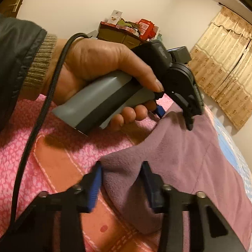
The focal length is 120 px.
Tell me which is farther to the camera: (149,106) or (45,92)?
(149,106)

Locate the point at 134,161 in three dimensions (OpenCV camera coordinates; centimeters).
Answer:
(0.8, 3.0, 9.9)

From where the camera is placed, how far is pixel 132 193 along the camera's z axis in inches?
3.46

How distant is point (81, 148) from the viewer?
111mm

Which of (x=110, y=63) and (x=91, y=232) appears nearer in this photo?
(x=91, y=232)

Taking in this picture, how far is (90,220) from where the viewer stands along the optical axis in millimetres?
71

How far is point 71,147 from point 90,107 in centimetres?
4.3

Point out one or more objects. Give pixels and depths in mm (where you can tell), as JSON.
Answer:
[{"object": "black cable", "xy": [42, 116]}, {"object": "mauve fleece garment", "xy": [187, 155]}, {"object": "cluttered wooden cabinet", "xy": [125, 33], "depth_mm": 1011}]

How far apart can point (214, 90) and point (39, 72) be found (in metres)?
1.994

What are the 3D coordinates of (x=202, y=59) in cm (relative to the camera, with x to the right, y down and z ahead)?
(120.6, -106.5, 136.0)

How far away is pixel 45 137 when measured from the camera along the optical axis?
9.8 centimetres

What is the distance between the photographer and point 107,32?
1.134 metres

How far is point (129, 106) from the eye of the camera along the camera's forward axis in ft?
0.454

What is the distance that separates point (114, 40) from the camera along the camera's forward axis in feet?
3.676

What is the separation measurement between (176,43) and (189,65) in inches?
19.43

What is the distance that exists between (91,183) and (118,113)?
8.2 cm

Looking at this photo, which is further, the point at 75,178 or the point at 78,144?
the point at 78,144

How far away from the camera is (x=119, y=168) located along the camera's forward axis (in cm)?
9.5
